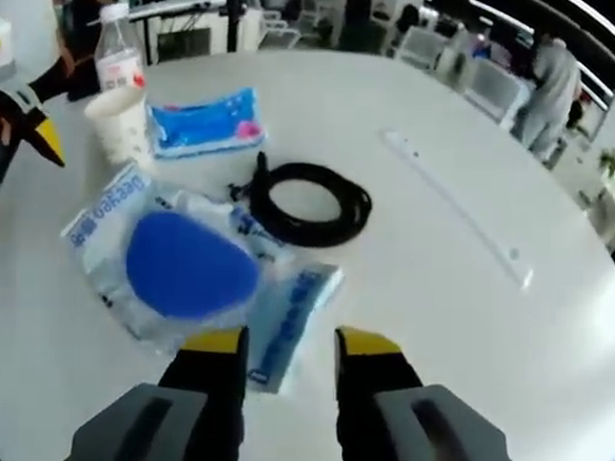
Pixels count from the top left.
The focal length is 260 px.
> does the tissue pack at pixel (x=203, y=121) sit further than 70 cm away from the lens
no
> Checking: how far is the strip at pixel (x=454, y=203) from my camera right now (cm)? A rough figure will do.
29 cm
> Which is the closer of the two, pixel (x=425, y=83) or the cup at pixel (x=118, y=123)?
the cup at pixel (x=118, y=123)
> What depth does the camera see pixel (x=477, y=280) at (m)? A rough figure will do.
0.22 m
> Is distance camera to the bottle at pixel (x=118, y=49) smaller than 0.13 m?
no
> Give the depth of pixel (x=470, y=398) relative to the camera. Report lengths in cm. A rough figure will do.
15 cm
